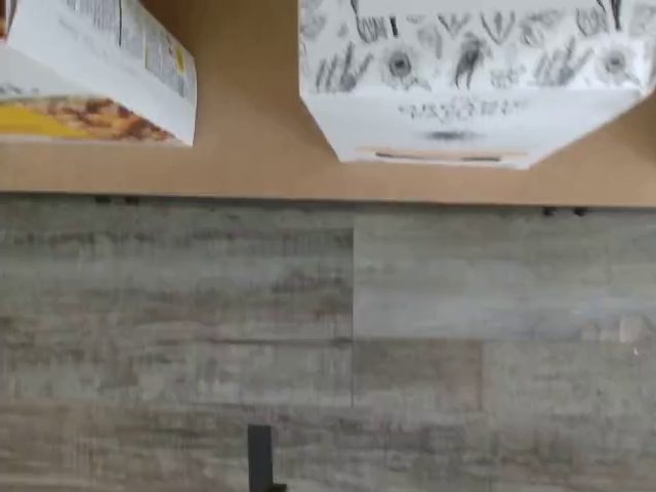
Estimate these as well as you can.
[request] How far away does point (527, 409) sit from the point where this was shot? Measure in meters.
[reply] 0.461 m or so.
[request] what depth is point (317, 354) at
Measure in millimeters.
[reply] Looks like 475 mm.
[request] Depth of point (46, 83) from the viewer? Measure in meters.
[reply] Around 0.253 m.
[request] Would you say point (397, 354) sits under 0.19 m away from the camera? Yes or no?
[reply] No
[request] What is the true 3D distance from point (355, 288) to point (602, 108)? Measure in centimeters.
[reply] I get 26.8 cm.
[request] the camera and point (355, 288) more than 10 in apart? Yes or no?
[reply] Yes
